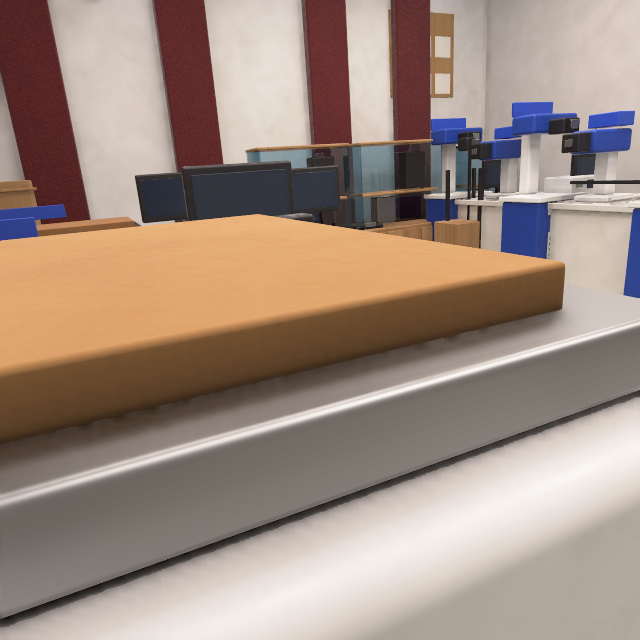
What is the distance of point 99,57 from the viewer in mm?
5413

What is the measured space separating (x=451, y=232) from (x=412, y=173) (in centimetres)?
107.8

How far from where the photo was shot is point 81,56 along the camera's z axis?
534.3cm

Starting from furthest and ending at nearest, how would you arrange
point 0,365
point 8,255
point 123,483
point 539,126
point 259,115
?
point 259,115 > point 539,126 > point 8,255 > point 0,365 > point 123,483

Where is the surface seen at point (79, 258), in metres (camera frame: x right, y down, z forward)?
(-0.296, -0.076, 0.610)

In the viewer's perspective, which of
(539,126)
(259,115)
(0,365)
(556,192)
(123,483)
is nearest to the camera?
(123,483)

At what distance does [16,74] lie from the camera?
16.430 ft

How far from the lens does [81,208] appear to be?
553.3 cm

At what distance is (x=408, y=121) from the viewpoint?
6990mm

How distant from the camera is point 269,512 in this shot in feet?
0.868

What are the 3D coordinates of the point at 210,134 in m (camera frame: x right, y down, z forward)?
(-1.307, -2.213, 5.921)

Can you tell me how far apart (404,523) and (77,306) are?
273 mm

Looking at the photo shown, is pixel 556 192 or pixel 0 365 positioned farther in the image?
pixel 556 192

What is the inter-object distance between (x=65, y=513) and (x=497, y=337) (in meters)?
0.287

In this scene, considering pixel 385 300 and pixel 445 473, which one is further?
pixel 385 300

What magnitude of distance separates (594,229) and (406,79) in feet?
11.837

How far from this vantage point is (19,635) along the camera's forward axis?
215mm

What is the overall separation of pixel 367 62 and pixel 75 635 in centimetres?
747.3

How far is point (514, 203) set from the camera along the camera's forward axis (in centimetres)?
514.9

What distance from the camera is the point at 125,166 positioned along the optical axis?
5.772 m

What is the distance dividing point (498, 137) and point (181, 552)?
242.44 inches

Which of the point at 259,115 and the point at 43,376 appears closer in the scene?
the point at 43,376

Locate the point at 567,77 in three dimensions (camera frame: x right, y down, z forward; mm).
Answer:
(3162, -3098, 6341)
